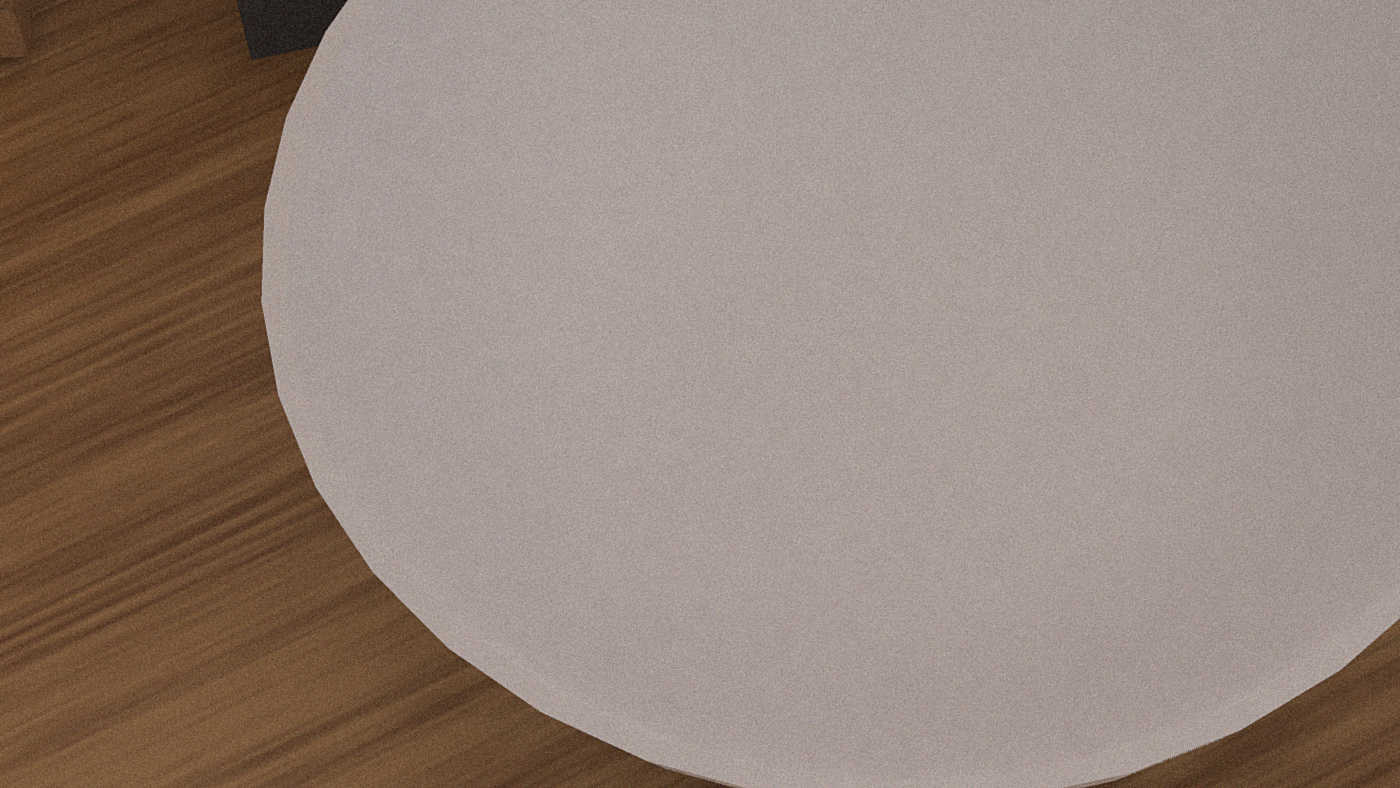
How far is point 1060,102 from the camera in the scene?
1.816 ft

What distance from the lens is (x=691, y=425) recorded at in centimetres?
53.6

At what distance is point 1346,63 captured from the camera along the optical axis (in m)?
0.531

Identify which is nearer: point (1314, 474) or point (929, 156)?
point (1314, 474)

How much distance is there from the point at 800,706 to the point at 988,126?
0.094m

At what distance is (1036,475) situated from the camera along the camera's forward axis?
0.529m

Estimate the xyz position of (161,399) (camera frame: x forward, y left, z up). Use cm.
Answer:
(54.7, 7.2, -0.1)

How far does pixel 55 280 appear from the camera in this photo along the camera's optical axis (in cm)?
55.8

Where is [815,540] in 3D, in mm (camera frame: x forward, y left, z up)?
(526, -15, -19)

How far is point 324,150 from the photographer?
516mm

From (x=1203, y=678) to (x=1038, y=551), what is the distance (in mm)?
37

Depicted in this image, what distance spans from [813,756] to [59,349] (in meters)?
0.127

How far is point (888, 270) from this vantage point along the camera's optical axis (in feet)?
1.794

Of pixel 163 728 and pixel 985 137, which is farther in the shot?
pixel 985 137

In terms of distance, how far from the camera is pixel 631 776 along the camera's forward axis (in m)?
0.514

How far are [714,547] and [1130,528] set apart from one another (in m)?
0.053

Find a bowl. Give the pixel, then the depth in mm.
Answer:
[859,365], 539 mm
